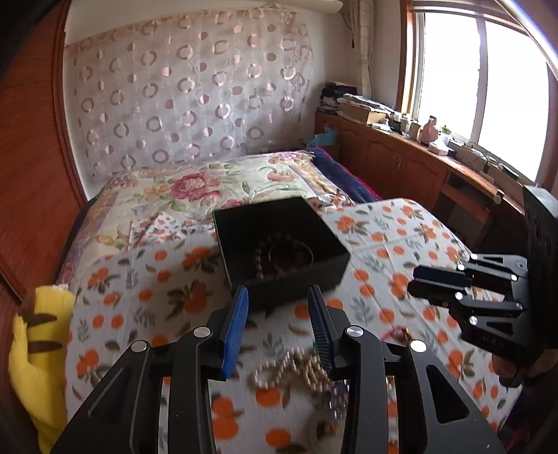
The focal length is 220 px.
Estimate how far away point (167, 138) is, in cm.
160.7
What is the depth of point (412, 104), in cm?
141.1
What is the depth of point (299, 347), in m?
0.193
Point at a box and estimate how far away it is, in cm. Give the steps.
Location: (244, 226)
Edges: (224, 263), (335, 235)
Apparent size = sqrt((335 - 224)^2 + (263 - 235)^2) = 114 px
Real size: about 14.4 cm
Distance = focal length * real size / apparent size = 220 * 14.4 / 114 = 27.8 cm
